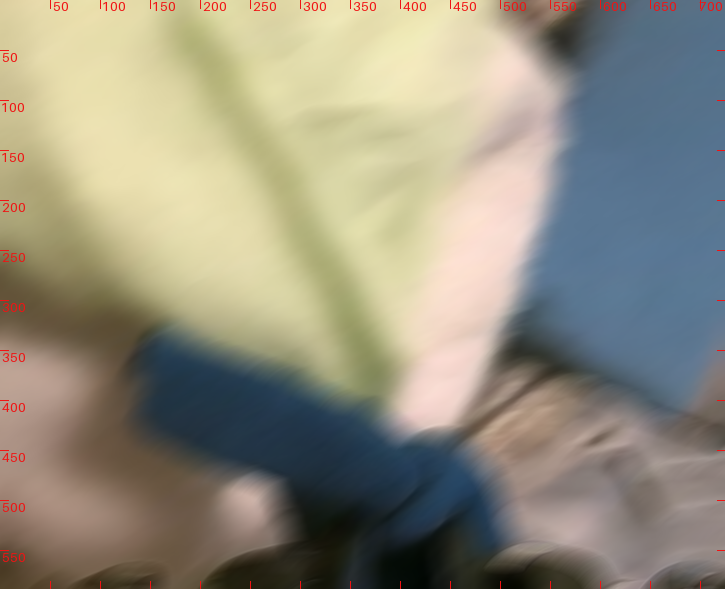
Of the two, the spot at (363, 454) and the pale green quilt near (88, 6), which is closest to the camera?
the spot at (363, 454)
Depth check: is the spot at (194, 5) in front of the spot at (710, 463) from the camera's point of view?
yes
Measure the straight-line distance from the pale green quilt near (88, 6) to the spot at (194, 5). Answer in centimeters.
3.0 cm
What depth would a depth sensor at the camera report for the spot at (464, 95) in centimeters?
25.2 cm
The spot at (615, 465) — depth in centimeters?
46.7 cm
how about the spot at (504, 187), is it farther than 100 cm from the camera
no
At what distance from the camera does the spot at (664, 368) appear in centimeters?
48.6 cm
